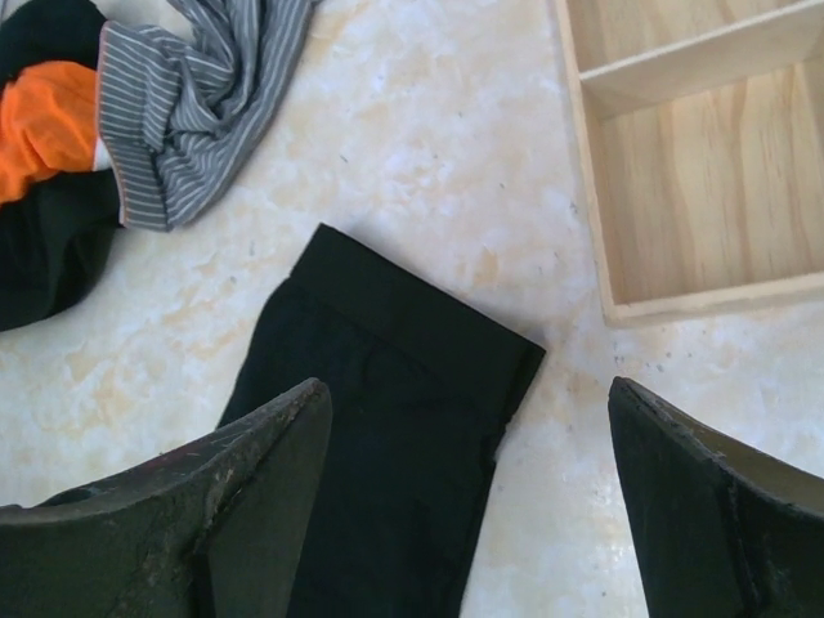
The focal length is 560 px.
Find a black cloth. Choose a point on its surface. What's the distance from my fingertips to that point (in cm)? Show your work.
Where the fingertips would meet: at (469, 389), depth: about 14.9 cm
Black cloth: at (27, 269), depth: about 44.3 cm
Ahead = object depth - fingertip depth = 44.3 - 14.9 = 29.4 cm
Right of the fingertips: about -36.4 cm
Down from the fingertips: about -5.5 cm
Total distance = sqrt(ahead^2 + right^2 + down^2) = sqrt(29.4^2 + (-36.4)^2 + (-5.5)^2) = 47.1 cm
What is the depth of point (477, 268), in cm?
31.6
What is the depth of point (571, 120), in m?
0.305
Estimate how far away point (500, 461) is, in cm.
30.2
